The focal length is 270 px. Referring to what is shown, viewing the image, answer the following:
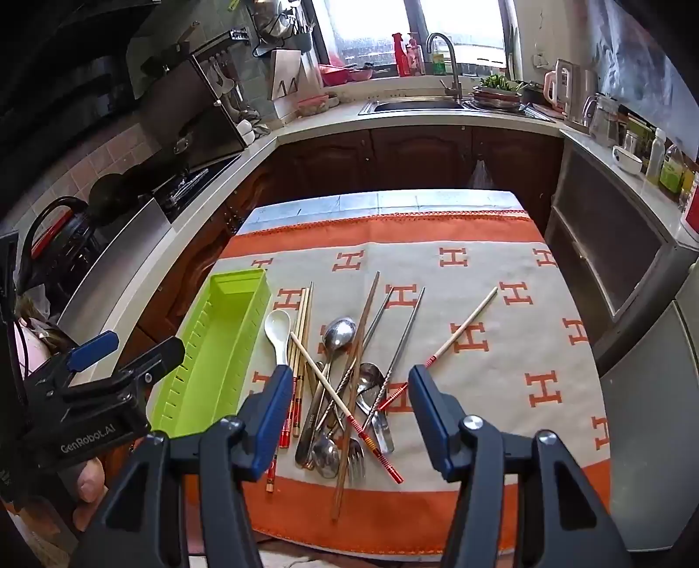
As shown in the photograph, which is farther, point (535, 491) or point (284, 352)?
point (284, 352)

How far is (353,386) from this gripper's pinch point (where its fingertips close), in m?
0.171

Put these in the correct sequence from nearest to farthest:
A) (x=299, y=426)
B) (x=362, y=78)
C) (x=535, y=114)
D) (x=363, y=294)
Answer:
(x=299, y=426)
(x=363, y=294)
(x=535, y=114)
(x=362, y=78)

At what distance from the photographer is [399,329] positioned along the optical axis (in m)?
0.343

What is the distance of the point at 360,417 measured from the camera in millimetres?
275

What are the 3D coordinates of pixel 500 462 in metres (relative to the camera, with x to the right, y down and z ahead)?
(0.044, 0.047, 0.058)

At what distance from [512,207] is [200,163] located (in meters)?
1.123

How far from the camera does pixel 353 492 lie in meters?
0.223

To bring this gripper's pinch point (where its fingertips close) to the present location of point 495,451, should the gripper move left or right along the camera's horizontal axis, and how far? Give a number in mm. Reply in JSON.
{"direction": "right", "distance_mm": 43}

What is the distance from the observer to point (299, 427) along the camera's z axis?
282 mm

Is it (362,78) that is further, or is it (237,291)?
(362,78)

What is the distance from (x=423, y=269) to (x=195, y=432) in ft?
1.360

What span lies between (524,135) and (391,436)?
39.91 inches

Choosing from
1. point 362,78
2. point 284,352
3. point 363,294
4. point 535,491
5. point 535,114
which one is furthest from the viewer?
point 362,78

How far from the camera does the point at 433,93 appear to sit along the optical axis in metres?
1.004

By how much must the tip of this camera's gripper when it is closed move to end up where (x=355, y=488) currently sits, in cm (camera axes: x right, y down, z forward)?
(0.4, 15.5, 9.6)

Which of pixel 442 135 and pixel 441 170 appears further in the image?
pixel 441 170

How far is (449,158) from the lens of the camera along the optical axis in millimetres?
820

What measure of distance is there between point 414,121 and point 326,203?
48.6cm

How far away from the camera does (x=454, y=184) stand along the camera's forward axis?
894mm

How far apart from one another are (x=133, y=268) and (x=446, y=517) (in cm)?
64.6

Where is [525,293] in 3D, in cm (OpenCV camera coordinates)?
(25.8, -1.1, 33.4)

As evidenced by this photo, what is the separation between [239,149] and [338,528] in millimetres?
1083

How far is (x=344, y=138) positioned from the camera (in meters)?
0.828

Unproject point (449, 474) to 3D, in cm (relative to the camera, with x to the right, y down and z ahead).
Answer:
(3.1, 5.3, 6.6)

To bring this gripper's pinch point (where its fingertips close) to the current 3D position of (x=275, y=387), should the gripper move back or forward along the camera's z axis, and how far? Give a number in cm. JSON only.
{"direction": "back", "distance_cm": 2.6}

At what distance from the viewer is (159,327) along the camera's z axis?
0.451 m
